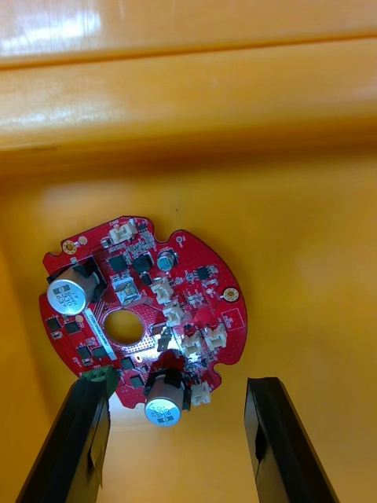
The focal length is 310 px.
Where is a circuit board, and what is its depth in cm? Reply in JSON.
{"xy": [141, 314], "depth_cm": 13.3}
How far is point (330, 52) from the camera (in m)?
0.119
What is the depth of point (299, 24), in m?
0.116
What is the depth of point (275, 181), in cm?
13.1
